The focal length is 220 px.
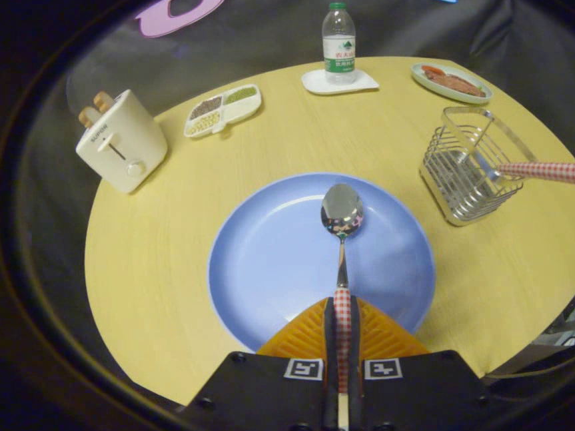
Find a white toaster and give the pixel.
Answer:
[121,140]

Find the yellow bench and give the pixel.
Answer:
(148, 267)

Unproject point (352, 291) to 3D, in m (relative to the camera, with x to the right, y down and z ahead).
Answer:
(0.055, 0.078, 0.178)

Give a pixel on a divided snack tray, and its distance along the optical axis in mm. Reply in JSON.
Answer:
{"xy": [222, 110], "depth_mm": 363}

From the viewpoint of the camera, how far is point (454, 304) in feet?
0.48

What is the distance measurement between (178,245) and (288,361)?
0.24 metres

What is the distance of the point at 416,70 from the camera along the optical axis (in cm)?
33.2

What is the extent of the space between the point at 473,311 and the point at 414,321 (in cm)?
7.6

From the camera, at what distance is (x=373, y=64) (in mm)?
404

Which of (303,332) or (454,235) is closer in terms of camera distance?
(303,332)

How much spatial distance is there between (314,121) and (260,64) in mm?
392

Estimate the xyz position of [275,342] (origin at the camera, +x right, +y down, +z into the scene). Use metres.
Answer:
(-0.011, 0.072, 0.092)

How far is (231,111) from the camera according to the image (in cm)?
35.6

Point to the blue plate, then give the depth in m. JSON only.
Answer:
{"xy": [268, 260], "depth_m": 0.212}

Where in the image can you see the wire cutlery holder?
(468, 173)

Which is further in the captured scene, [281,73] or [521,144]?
[281,73]

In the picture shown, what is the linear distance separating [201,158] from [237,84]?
308mm

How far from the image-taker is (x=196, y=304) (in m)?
0.22

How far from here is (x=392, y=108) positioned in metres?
0.30

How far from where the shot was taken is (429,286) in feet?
0.47

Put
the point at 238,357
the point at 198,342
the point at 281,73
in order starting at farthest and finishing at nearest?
1. the point at 281,73
2. the point at 198,342
3. the point at 238,357

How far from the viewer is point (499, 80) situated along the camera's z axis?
389mm

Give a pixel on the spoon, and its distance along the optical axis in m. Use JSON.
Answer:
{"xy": [341, 216], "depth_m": 0.190}
